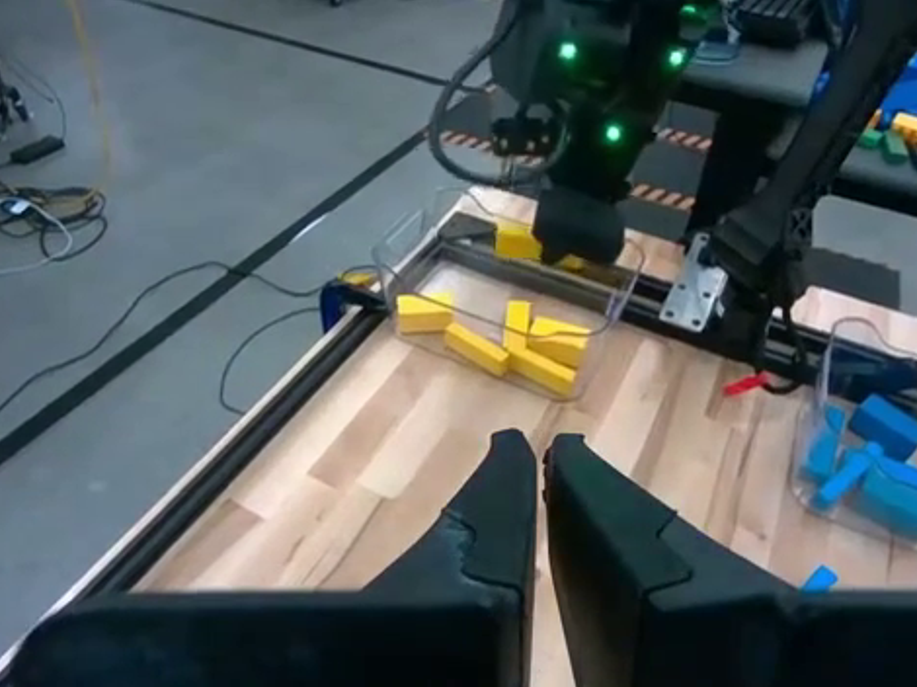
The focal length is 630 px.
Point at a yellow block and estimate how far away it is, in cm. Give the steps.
Position in the image: (424, 315)
Edge pixels: (397, 313), (451, 313)
Apparent span = 451 − 397 = 54 px
Real span ≈ 5.9 cm
Distance = focal length × real span ÷ apparent span = 630 × 5.9 ÷ 54 = 68.8 cm
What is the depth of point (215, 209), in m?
2.412
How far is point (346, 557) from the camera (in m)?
0.521
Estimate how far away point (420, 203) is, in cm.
249.2
